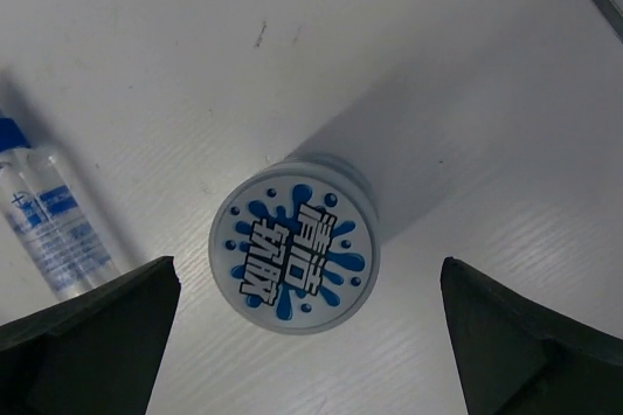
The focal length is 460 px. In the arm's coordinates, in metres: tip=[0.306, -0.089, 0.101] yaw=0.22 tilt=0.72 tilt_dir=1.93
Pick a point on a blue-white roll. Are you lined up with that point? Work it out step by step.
Blue-white roll: pixel (295, 247)
Where the gripper would land if it went straight down: (316, 254)
Offset right in the image ≈ -0.008 m
Offset up in the image ≈ 0.003 m
Image right, in the arm's axes = (cos(yaw), sin(yaw)) = (cos(0.22), sin(0.22)) = (0.976, 0.218)
Image up, in the arm's axes = (-sin(yaw), cos(yaw)) = (-0.218, 0.976)
Move = offset right × image right + offset up × image up = -0.008 × (0.976, 0.218) + 0.003 × (-0.218, 0.976) = (-0.008, 0.001) m
New position = tip + move = (0.306, -0.089) + (-0.008, 0.001) = (0.298, -0.088) m
Length of the move = √((-0.008)² + 0.001²) = 0.008 m
Lined up (within 0.02 m)? 0.008 < 0.02, so yes
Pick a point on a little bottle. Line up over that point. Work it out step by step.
Little bottle: pixel (41, 225)
Where the gripper would land if it went straight down: (316, 254)
Offset right in the image ≈ -0.139 m
Offset up in the image ≈ 0.000 m
Image right, in the arm's axes = (cos(yaw), sin(yaw)) = (cos(0.22), sin(0.22)) = (0.976, 0.218)
Image up, in the arm's axes = (-sin(yaw), cos(yaw)) = (-0.218, 0.976)
Move = offset right × image right + offset up × image up = -0.139 × (0.976, 0.218) + 0.000 × (-0.218, 0.976) = (-0.136, -0.030) m
New position = tip + move = (0.306, -0.089) + (-0.136, -0.030) = (0.170, -0.119) m
Length of the move = √((-0.136)² + (-0.030)²) = 0.139 m
Lined up already (within 0.02 m)? 0.139 ≥ 0.02, so no
